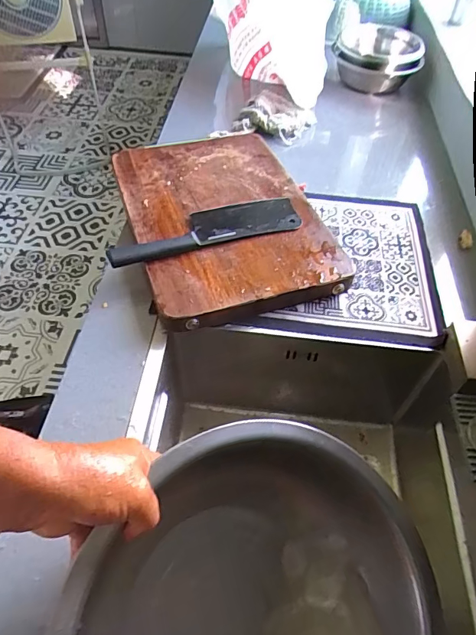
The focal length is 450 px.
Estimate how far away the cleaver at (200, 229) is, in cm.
64.7
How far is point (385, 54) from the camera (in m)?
0.98
